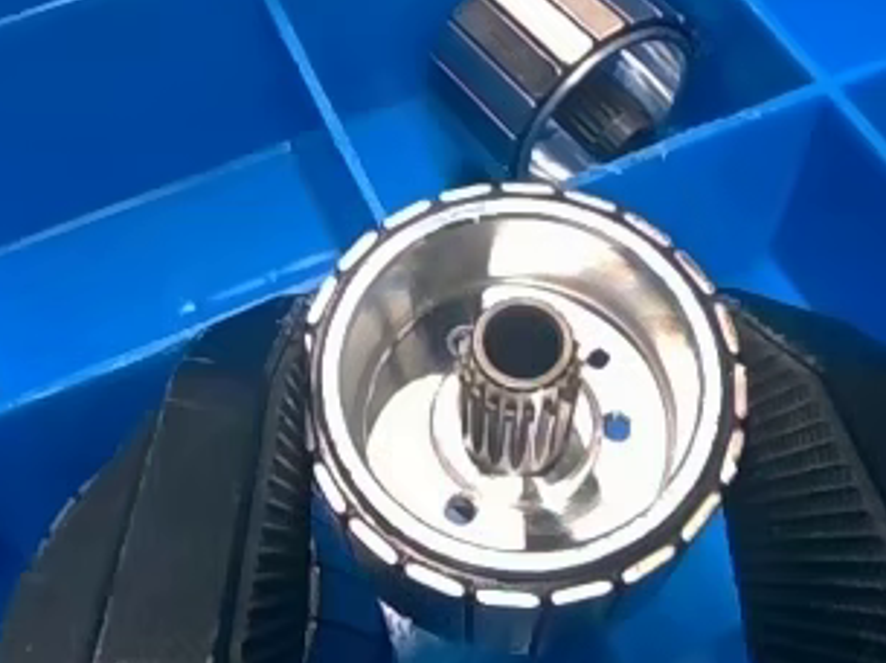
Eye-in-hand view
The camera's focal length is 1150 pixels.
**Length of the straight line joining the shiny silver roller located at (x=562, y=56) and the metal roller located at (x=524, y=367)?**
Roughly 6.6 centimeters in a straight line.

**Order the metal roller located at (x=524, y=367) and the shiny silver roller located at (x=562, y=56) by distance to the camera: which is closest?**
The metal roller is closer to the camera.

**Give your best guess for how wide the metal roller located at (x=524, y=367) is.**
About 3.5 centimeters.

